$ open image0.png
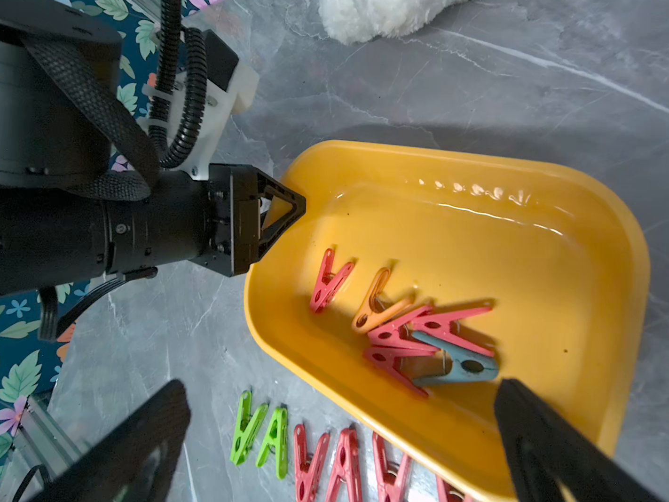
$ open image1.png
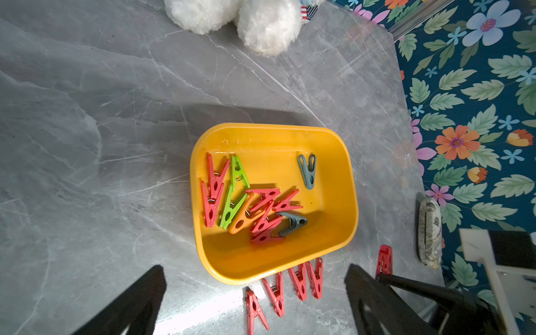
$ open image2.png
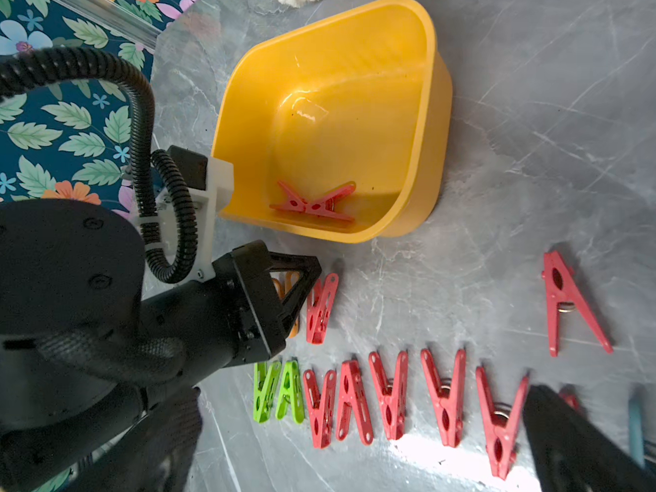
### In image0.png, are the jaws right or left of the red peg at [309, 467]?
Right

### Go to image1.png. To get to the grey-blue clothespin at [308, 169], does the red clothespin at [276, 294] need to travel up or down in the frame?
Up

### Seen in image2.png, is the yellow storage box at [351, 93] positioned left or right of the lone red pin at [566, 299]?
Left

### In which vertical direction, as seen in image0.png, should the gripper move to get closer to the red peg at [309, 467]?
Down

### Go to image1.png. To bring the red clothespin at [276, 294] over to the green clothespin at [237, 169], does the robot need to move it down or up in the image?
Up

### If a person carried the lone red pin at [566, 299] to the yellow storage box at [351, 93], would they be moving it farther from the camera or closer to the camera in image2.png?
Farther

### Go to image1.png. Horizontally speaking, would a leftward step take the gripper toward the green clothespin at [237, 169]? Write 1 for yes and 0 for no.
1

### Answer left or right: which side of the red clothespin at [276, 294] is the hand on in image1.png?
Left

